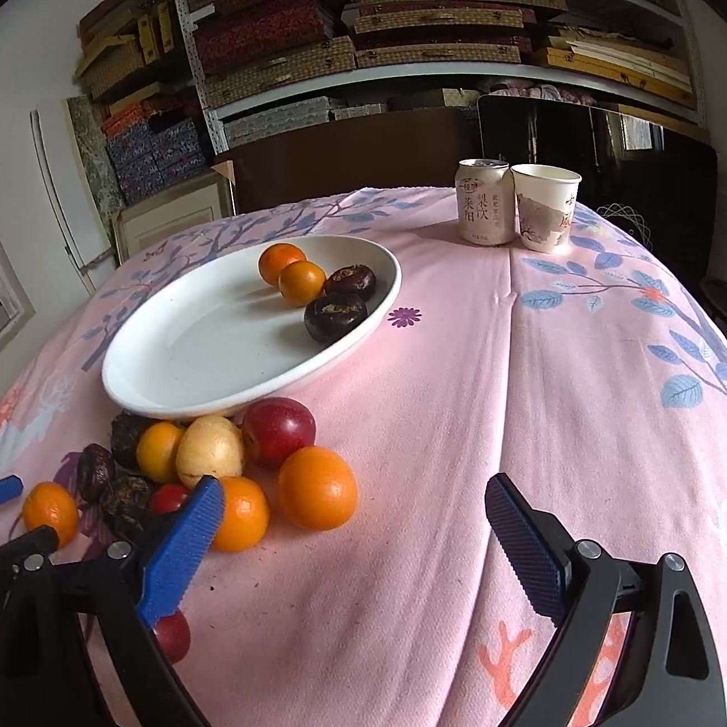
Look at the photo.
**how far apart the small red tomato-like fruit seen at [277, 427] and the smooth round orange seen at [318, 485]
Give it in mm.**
approximately 39 millimetres

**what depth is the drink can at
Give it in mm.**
approximately 294 millimetres

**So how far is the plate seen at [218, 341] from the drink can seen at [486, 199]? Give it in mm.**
approximately 288 millimetres

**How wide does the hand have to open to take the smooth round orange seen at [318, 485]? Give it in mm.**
approximately 34 millimetres

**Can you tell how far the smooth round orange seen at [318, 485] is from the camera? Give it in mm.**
approximately 138 millimetres

